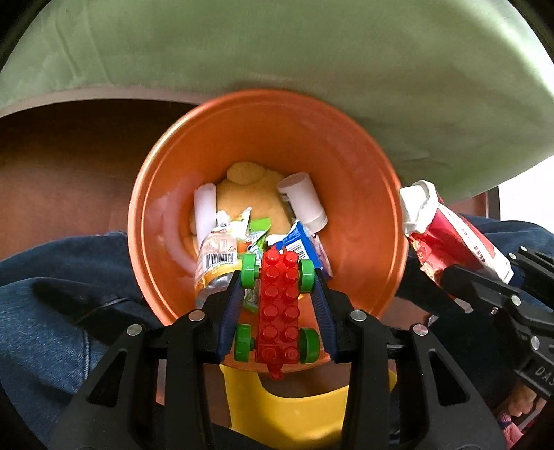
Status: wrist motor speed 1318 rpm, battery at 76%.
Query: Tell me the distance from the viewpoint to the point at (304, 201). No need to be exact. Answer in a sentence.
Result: The camera sees the point at (304, 201) at a depth of 271 millimeters.
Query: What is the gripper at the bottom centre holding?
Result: A red and green toy brick vehicle
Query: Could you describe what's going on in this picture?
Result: A black gripper holds a toy vehicle made of building bricks above a round orange container with assorted items inside, including packets and something plush-looking. Green fabric stretches across the top, dark blue denim lies at the left, and a second black gripper with a red and white item is at the right. A yellow object sits below the container.
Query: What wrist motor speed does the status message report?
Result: 1318 rpm
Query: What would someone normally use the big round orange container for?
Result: It is normally used for holding or storing things.
